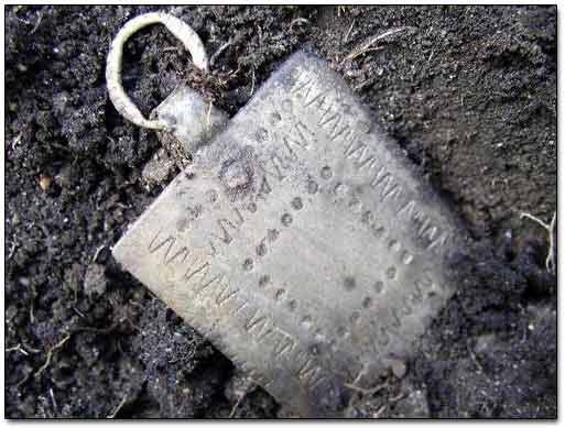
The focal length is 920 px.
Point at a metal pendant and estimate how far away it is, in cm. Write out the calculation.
Position in the image: (299, 240)
Edges: (239, 111), (365, 385)
Span in the image = √((365 − 239)² + (385 − 111)²) = 302 px
Physical span ≈ 4.5 cm
Distance = focal length × physical span ÷ span in the image = 920 × 4.5 ÷ 302 = 13.7 cm
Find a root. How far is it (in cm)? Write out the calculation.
Position in the image: (375, 42)
Edges: (345, 58), (411, 26)
Span in the image = √((411 − 345)² + (58 − 26)²) = 73 px
Physical span ≈ 1.1 cm
Distance = focal length × physical span ÷ span in the image = 920 × 1.1 ÷ 73 = 13.9 cm
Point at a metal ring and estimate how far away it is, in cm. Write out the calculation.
Position in the image: (118, 55)
Edges: (115, 106), (178, 19)
Span in the image = √((178 − 115)² + (106 − 19)²) = 107 px
Physical span ≈ 1.6 cm
Distance = focal length × physical span ÷ span in the image = 920 × 1.6 ÷ 107 = 13.8 cm
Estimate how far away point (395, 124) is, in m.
0.14
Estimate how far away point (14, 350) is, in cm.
14.9
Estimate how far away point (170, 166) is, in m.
0.14
